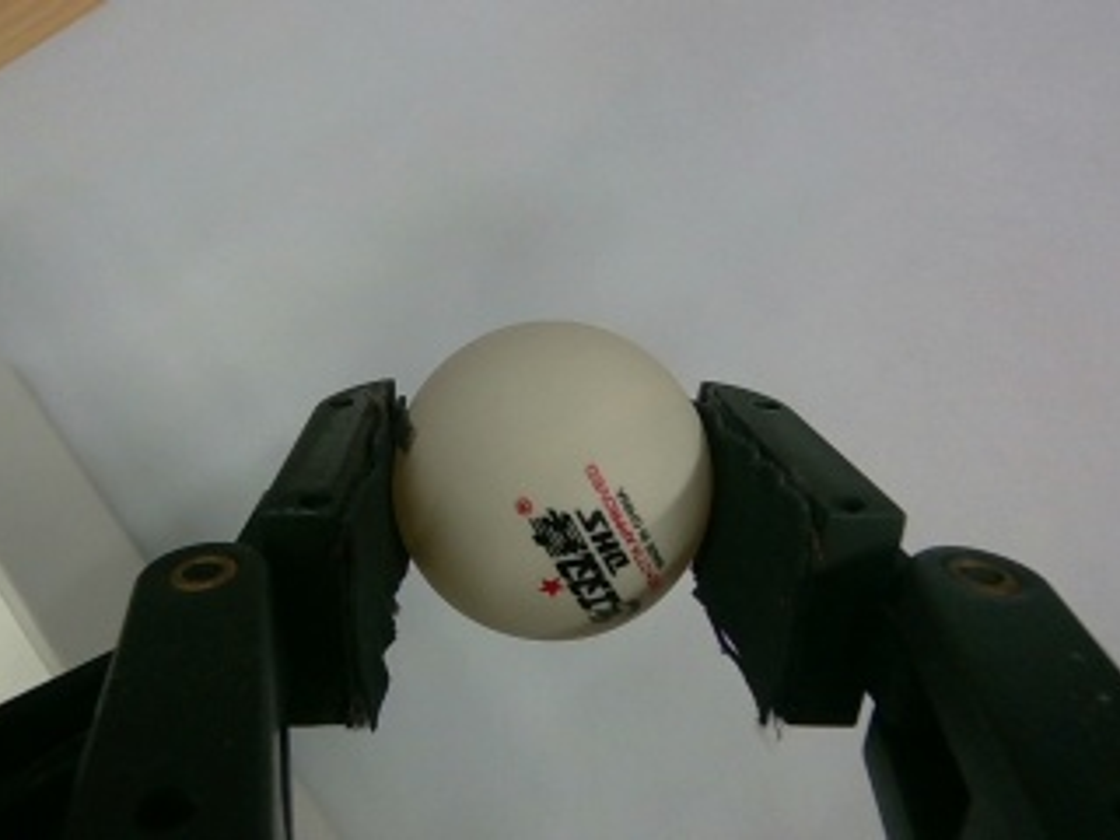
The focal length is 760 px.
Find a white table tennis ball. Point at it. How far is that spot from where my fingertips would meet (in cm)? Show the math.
Where the fingertips would meet: pixel (545, 464), depth ≈ 11.2 cm
White table tennis ball: pixel (551, 467), depth ≈ 8.7 cm
Forward = object depth − fingertip depth = 8.7 − 11.2 = -2.5 cm
Right of the fingertips ≈ -0.2 cm
Down from the fingertips ≈ -0.1 cm
Distance = √(forward² + right² + down²) = √((-2.5)² + (-0.2)² + (-0.1)²) = 2.5 cm
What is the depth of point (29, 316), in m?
0.259
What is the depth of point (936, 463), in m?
0.241
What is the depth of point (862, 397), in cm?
24.7
